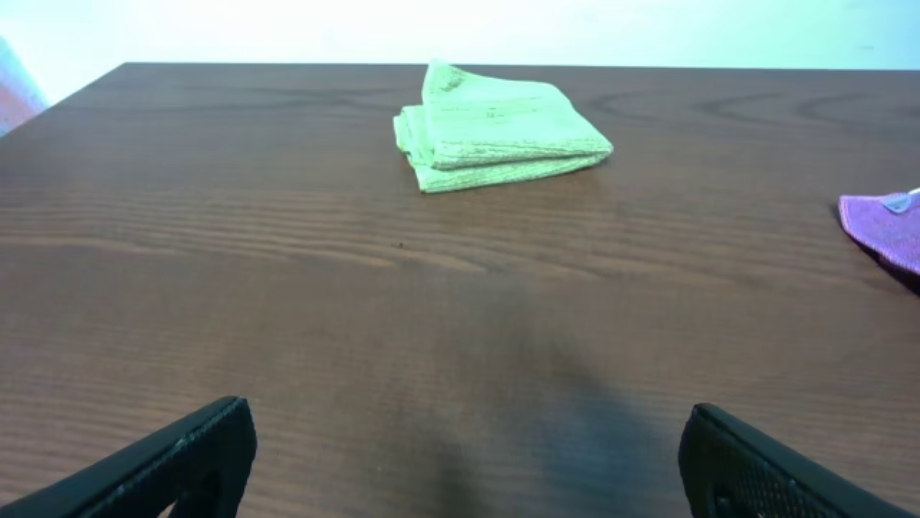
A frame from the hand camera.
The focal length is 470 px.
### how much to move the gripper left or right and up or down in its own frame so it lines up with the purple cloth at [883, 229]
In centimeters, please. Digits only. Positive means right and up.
(29.3, -5.1)

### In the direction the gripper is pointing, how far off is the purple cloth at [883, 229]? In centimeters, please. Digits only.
22.8

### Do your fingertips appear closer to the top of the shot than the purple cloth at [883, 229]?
no

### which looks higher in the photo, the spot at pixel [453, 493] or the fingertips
the fingertips

